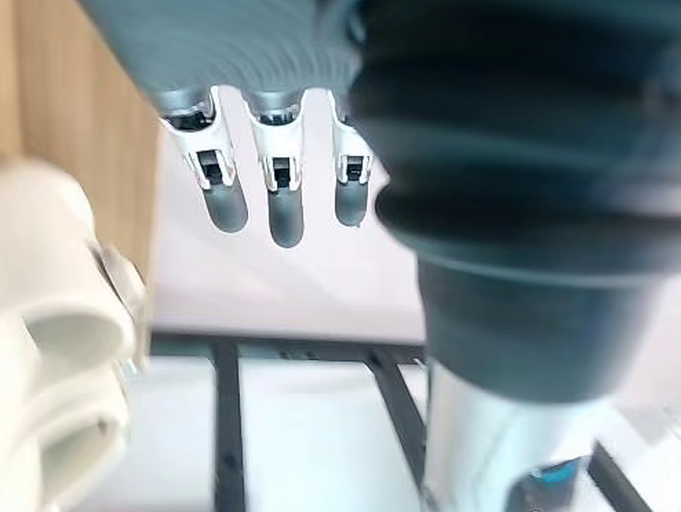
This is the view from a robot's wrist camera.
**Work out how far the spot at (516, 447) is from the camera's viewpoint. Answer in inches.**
About 2.8 inches.

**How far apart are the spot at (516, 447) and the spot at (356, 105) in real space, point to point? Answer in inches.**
About 2.5 inches.

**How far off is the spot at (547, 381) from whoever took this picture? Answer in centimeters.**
About 6.6 centimeters.

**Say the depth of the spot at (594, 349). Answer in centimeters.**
About 6.1 centimeters.

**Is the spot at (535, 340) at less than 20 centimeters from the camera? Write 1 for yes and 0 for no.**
1

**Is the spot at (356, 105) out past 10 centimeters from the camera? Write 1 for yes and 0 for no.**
0

